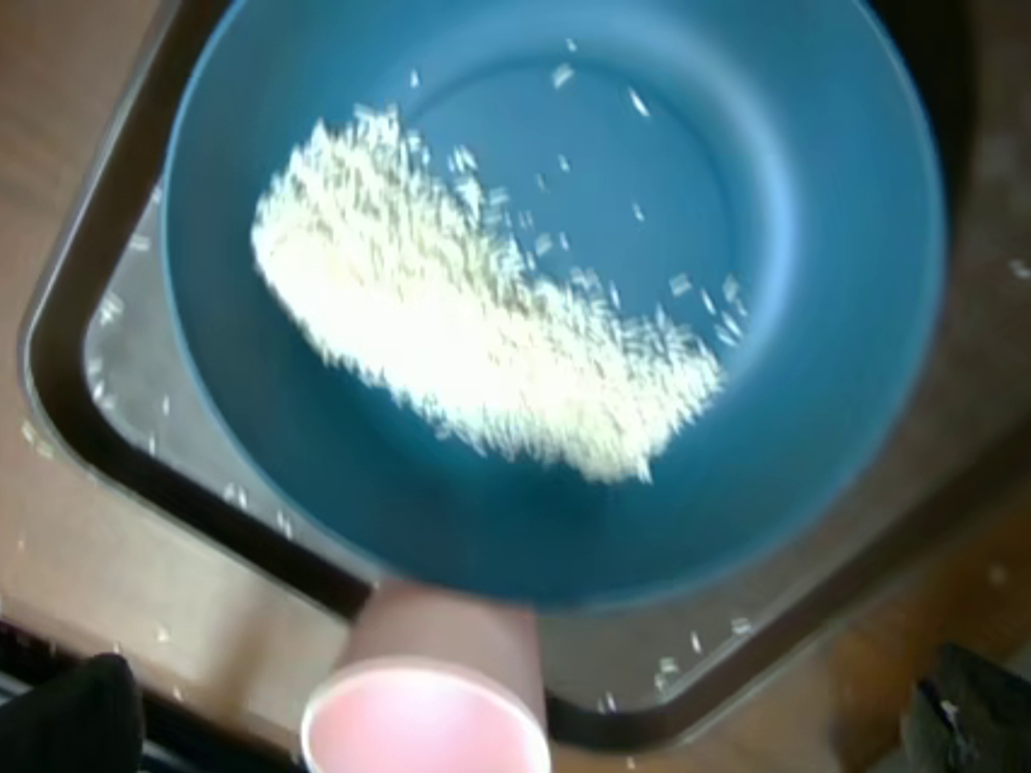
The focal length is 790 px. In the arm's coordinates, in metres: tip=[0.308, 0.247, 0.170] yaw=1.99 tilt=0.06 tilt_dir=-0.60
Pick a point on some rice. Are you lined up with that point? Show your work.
Rice: pixel (554, 382)
Spot straight below the gripper: (541, 300)
Offset right in the image ≈ 0.004 m
Offset up in the image ≈ -0.028 m
Image right, in the arm's axes = (cos(yaw), sin(yaw)) = (cos(1.99), sin(1.99)) = (-0.407, 0.913)
Image up, in the arm's axes = (-sin(yaw), cos(yaw)) = (-0.913, -0.407)
Move = offset right × image right + offset up × image up = 0.004 × (-0.407, 0.913) + (-0.028) × (-0.913, -0.407) = (0.024, 0.015) m
Goal = tip + move = (0.308, 0.247) + (0.024, 0.015) = (0.332, 0.262) m
Distance to move = √(0.024² + 0.015²) = 0.028 m
Lined up (within 0.02 m)? 0.028 ≥ 0.02, so no
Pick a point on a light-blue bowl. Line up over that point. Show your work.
Light-blue bowl: pixel (773, 167)
Spot straight below the gripper: (541, 300)
Offset right in the image ≈ 0.065 m
Offset up in the image ≈ 0.043 m
Image right, in the arm's axes = (cos(yaw), sin(yaw)) = (cos(1.99), sin(1.99)) = (-0.407, 0.913)
Image up, in the arm's axes = (-sin(yaw), cos(yaw)) = (-0.913, -0.407)
Move = offset right × image right + offset up × image up = 0.065 × (-0.407, 0.913) + 0.043 × (-0.913, -0.407) = (-0.066, 0.042) m
Goal = tip + move = (0.308, 0.247) + (-0.066, 0.042) = (0.242, 0.289) m
Distance to move = √((-0.066)² + 0.042²) = 0.078 m
Lined up already (within 0.02 m)? 0.078 ≥ 0.02, so no
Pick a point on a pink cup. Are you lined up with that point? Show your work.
Pink cup: pixel (426, 713)
Spot straight below the gripper: (541, 300)
Offset right in the image ≈ -0.034 m
Offset up in the image ≈ -0.123 m
Image right, in the arm's axes = (cos(yaw), sin(yaw)) = (cos(1.99), sin(1.99)) = (-0.407, 0.913)
Image up, in the arm's axes = (-sin(yaw), cos(yaw)) = (-0.913, -0.407)
Move = offset right × image right + offset up × image up = -0.034 × (-0.407, 0.913) + (-0.123) × (-0.913, -0.407) = (0.126, 0.019) m
Goal = tip + move = (0.308, 0.247) + (0.126, 0.019) = (0.434, 0.266) m
Distance to move = √(0.126² + 0.019²) = 0.127 m
Lined up (within 0.02 m)? 0.127 ≥ 0.02, so no
